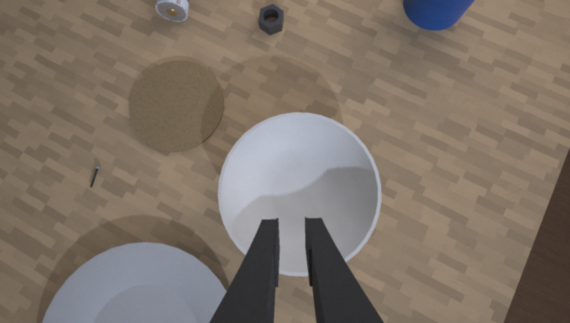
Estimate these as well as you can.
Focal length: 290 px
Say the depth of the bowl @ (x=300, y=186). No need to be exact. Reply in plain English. From the lens, the bowl @ (x=300, y=186) is about 29 cm away.
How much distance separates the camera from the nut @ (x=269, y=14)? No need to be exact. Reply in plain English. In this image, the depth of the nut @ (x=269, y=14) is roughly 32 cm.
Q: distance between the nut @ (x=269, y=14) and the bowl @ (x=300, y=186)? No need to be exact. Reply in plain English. Measured in 3D, the distance from the nut @ (x=269, y=14) to the bowl @ (x=300, y=186) is 19 cm.
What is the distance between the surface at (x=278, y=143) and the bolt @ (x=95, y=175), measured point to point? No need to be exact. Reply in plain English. Measured point to point, the surface at (x=278, y=143) and the bolt @ (x=95, y=175) are 19 cm apart.
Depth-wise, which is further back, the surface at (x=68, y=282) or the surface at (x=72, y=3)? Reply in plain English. Between the surface at (x=68, y=282) and the surface at (x=72, y=3), the greater distance from the camera belongs to the surface at (x=72, y=3).
